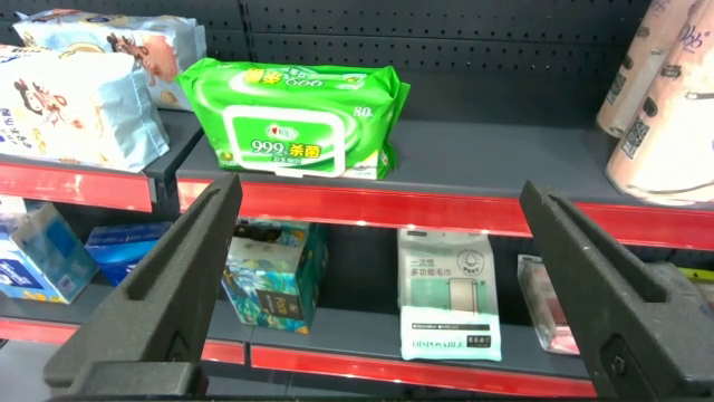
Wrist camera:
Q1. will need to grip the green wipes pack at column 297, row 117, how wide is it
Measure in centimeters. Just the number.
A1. 10.4

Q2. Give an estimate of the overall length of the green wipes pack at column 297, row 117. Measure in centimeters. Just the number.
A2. 18.6

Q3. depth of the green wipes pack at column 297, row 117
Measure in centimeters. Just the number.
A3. 32.9

